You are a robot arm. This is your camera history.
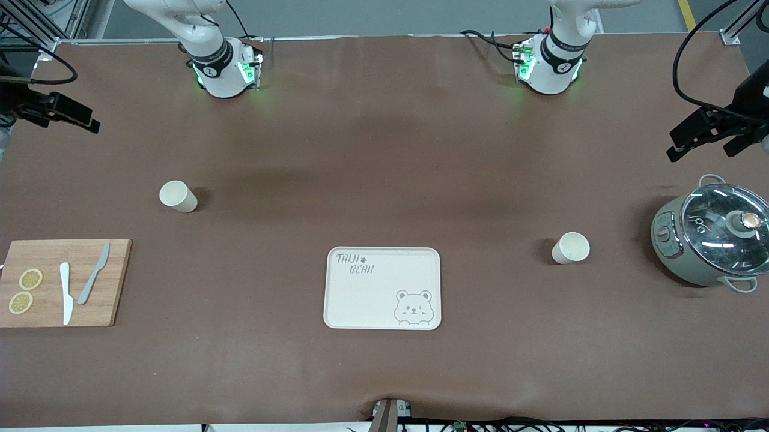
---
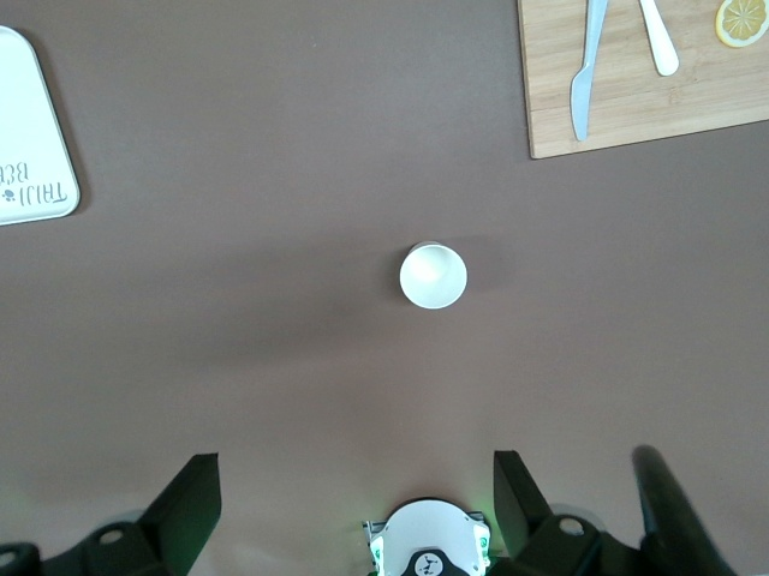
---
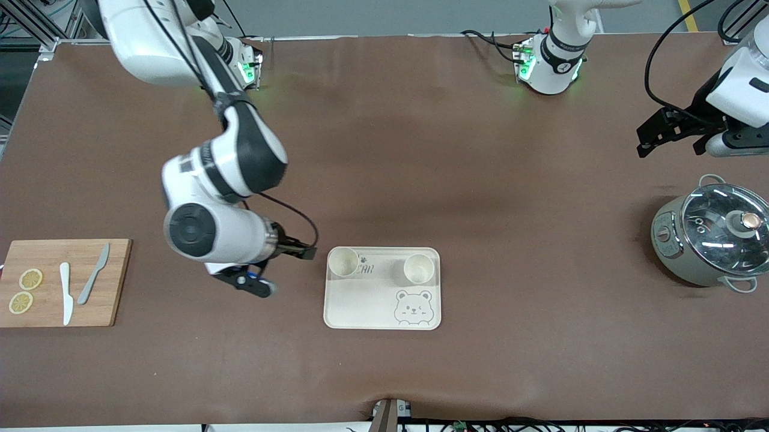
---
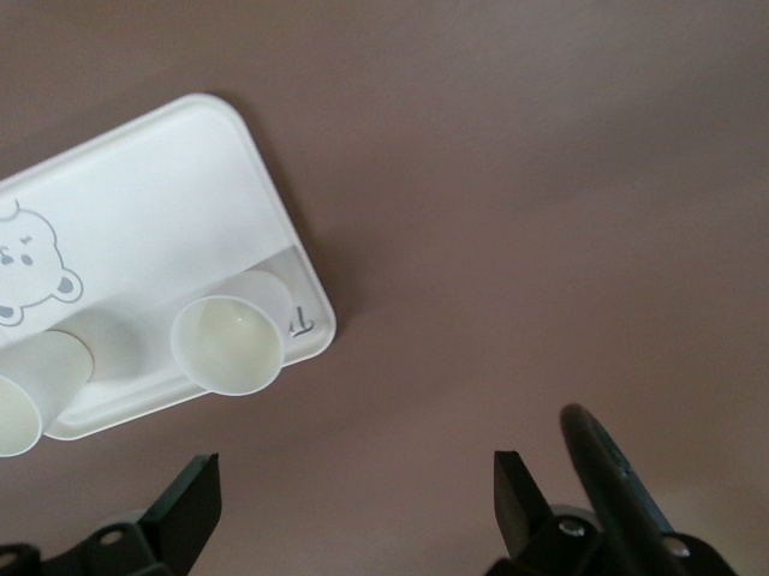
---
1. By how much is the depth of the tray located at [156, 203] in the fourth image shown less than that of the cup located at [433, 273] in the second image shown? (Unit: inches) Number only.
7.9
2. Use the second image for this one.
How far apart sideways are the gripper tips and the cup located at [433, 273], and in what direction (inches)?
2.8 to the right
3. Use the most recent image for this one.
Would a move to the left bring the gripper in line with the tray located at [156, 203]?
Yep.
